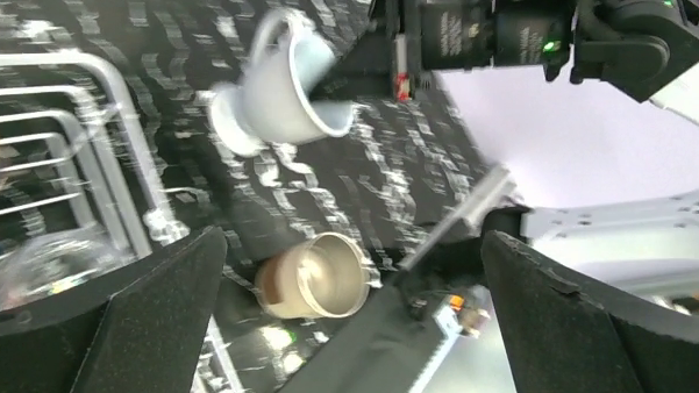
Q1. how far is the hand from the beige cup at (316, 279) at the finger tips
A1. It's 33.1 cm.

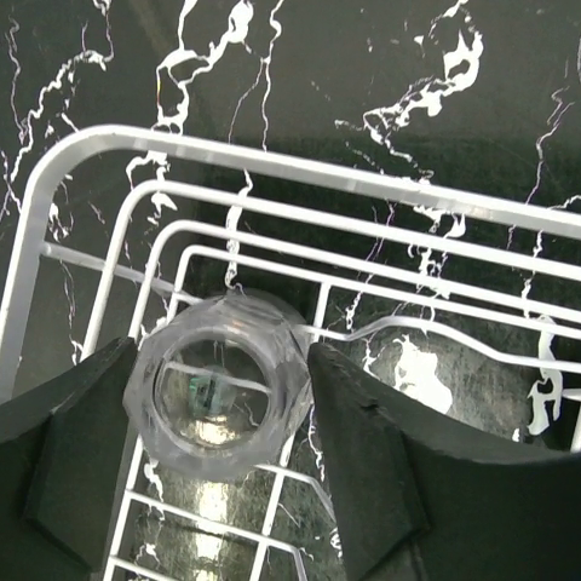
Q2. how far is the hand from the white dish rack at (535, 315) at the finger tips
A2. It's 14.7 cm.

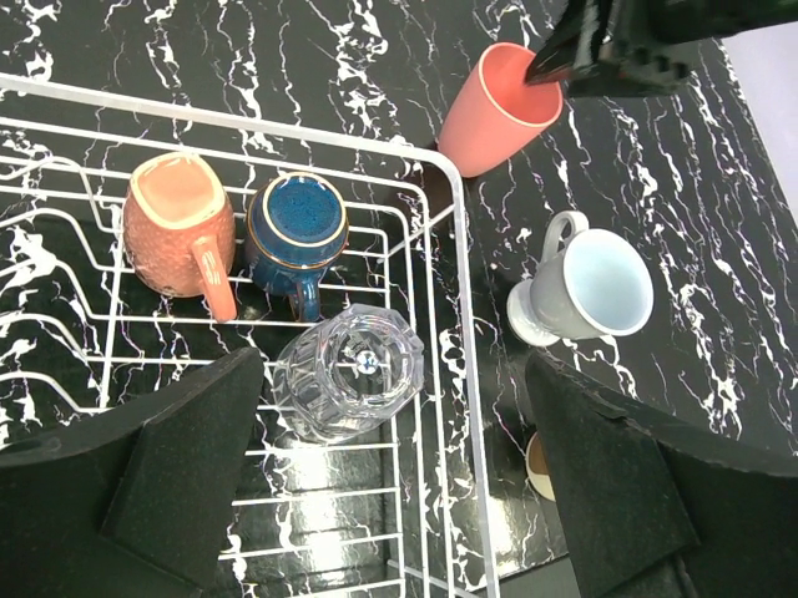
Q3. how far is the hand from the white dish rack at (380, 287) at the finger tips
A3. It's 26.4 cm.

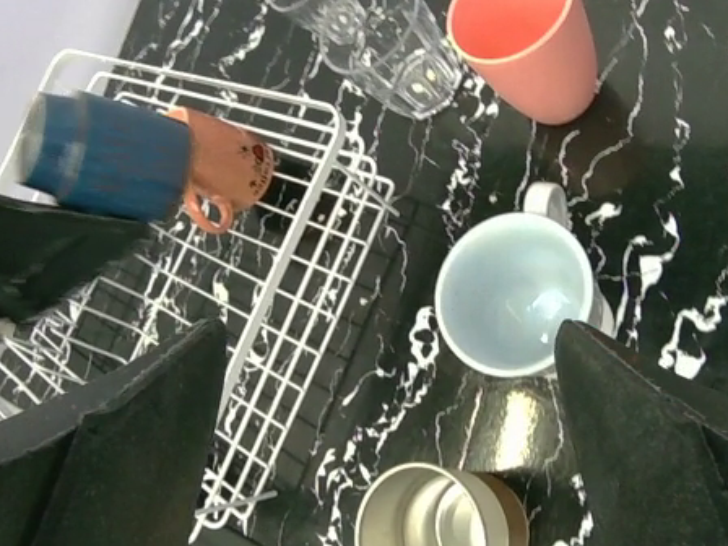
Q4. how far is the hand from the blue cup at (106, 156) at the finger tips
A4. It's 25.1 cm.

